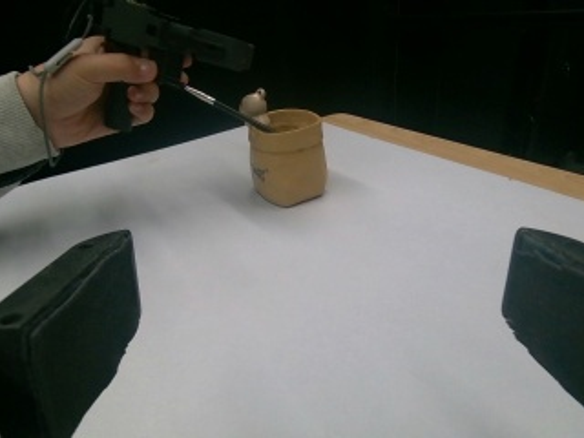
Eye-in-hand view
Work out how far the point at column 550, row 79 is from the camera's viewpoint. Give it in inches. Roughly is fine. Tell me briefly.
Maybe 50 in.

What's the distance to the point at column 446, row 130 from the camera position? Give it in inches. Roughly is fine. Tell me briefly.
59 in.

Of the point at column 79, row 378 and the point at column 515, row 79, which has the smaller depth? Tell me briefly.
I'd say the point at column 79, row 378.

